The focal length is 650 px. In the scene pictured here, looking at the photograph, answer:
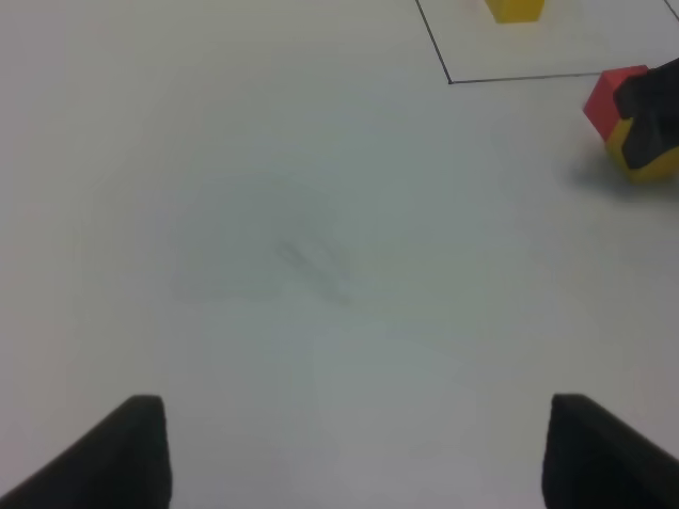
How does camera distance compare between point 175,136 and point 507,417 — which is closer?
point 507,417

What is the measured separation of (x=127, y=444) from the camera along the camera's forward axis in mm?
94

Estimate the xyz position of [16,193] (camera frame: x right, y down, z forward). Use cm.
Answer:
(-18.9, -3.6, 38.6)

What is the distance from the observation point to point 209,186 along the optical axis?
40.2 centimetres

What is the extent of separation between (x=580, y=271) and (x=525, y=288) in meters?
0.04

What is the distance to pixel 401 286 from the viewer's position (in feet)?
1.23

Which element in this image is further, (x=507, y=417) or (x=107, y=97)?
(x=107, y=97)

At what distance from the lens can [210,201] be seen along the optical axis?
396 millimetres

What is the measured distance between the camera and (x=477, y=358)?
1.160ft

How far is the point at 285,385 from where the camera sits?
1.097 ft

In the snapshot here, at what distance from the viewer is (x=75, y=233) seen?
0.38 meters

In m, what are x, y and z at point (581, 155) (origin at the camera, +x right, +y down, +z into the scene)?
(0.166, -0.068, 0.447)

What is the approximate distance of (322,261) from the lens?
0.38 m

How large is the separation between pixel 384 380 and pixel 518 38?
0.31 meters

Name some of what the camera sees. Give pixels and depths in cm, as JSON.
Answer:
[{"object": "red cube", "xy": [609, 97], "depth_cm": 44.0}, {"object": "yellow cube", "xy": [658, 163], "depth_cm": 42.3}]

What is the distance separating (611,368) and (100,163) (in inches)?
12.71

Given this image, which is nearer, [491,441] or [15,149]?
[491,441]

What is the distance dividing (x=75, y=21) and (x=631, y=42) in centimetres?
42.5
